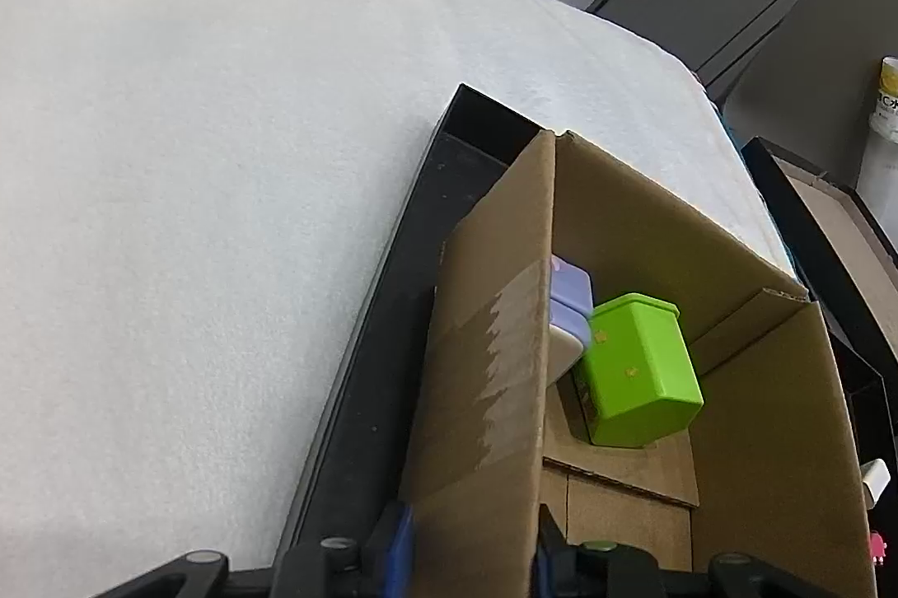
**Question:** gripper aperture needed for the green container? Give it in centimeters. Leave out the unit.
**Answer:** 4.9

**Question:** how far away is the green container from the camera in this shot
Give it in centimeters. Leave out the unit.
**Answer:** 23.6

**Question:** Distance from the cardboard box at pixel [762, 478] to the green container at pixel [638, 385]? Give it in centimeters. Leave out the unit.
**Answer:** 6.9

